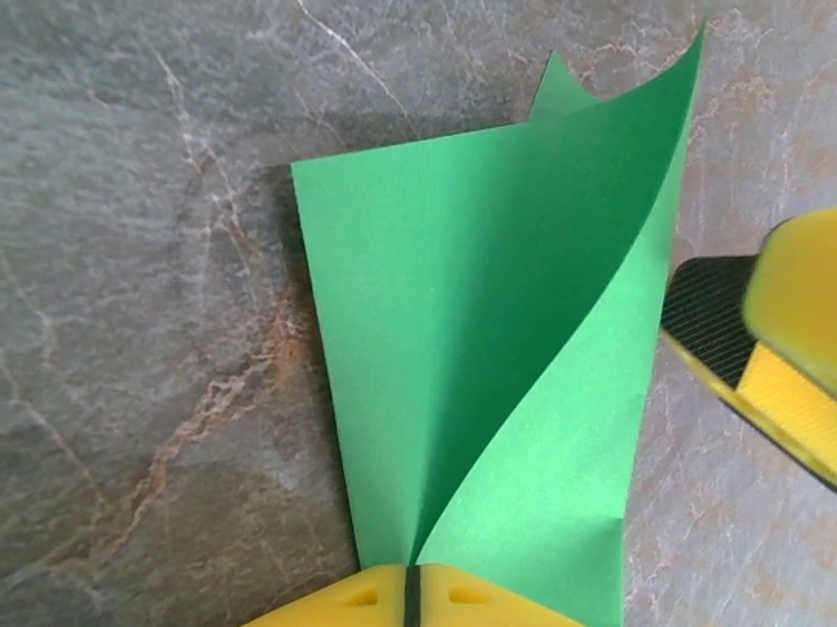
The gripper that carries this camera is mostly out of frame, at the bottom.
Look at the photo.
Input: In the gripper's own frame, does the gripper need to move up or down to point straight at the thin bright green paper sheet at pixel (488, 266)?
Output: up
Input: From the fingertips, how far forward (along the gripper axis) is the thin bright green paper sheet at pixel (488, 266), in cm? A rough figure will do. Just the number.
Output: 2
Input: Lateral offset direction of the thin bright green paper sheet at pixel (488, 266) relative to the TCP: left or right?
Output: right
